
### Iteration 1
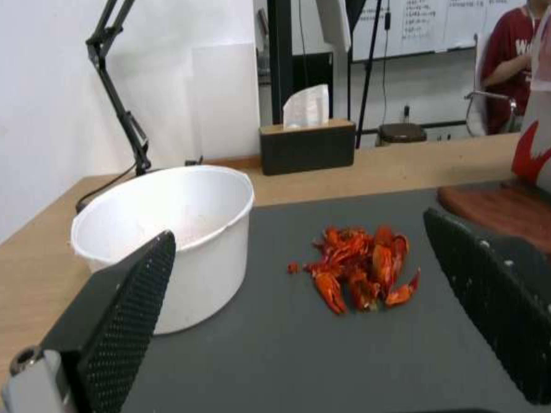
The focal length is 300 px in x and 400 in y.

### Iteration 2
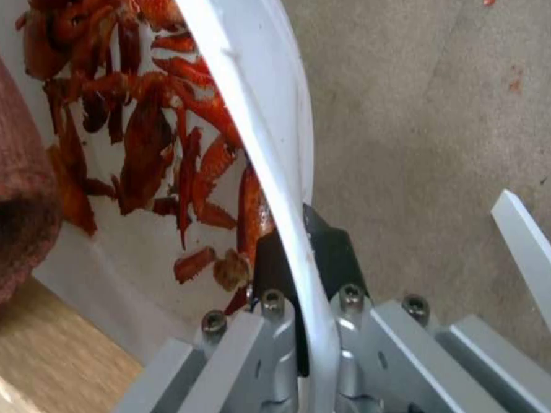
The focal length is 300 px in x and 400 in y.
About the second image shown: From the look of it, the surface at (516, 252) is 58.0 centimeters from the camera.
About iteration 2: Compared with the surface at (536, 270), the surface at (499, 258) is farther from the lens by 21.9 centimeters.
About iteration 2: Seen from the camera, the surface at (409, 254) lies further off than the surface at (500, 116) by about 15.2 centimeters.
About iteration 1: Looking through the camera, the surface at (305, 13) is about 236.6 centimeters away.
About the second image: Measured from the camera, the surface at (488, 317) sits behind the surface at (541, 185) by 10.8 centimeters.
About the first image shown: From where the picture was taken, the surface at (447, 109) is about 280.4 centimeters away.
